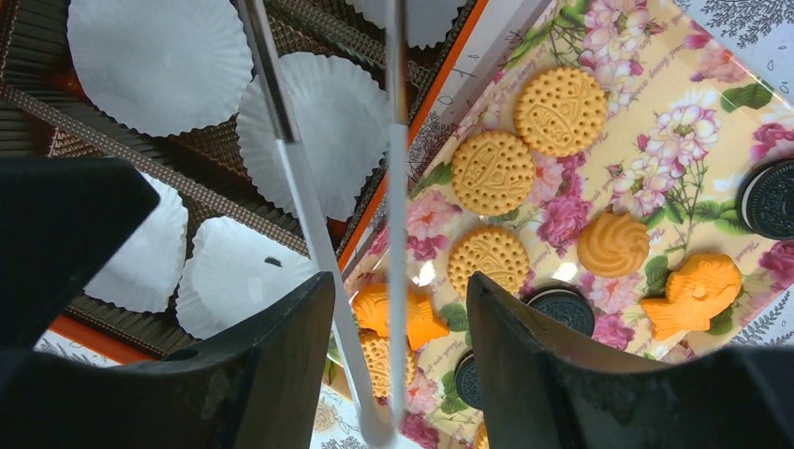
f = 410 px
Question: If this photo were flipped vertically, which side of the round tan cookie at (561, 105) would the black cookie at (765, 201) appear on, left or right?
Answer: Right

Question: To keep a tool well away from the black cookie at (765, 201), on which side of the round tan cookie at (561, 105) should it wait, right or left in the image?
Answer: Left

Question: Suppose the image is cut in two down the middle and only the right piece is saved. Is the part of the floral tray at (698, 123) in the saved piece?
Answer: Yes

